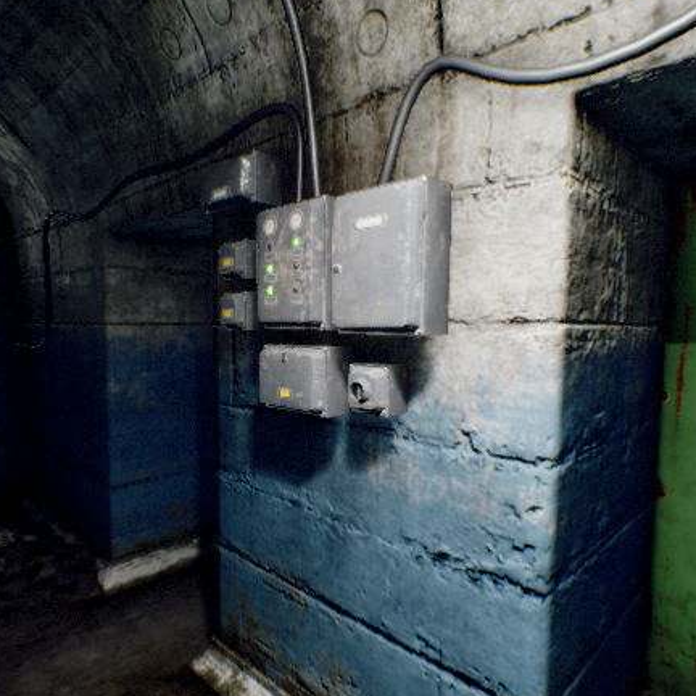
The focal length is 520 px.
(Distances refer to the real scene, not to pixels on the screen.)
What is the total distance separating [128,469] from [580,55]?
2935mm

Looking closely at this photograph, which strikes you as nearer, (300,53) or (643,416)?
(300,53)

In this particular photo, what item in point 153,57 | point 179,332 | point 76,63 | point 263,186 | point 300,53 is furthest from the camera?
point 179,332

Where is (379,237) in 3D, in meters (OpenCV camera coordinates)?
(0.07, -0.29, 1.39)

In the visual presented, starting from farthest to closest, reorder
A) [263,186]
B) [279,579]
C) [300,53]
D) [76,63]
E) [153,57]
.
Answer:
[76,63]
[153,57]
[279,579]
[263,186]
[300,53]

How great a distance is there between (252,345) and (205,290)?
1553mm

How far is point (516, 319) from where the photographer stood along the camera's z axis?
134 centimetres

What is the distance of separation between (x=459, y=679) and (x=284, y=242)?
4.51 ft

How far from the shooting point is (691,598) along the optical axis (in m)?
2.03

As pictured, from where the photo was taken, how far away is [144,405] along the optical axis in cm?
309

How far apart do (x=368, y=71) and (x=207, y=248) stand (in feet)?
6.88

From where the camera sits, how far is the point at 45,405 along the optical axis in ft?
12.1

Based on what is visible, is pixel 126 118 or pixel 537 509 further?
pixel 126 118

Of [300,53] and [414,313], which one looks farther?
[300,53]

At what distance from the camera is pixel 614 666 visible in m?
1.81

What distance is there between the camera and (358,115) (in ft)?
5.34

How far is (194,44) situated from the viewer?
1.98 m

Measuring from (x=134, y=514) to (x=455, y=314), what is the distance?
2553 mm

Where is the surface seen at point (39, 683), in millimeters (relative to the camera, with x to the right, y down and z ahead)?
(-1371, 1493, 2091)

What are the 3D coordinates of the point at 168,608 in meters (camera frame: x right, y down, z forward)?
(-1.02, 1.47, 2.75)

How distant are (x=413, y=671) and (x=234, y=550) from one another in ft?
2.97

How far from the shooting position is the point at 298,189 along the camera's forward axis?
5.69 feet

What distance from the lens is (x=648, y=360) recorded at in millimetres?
1915
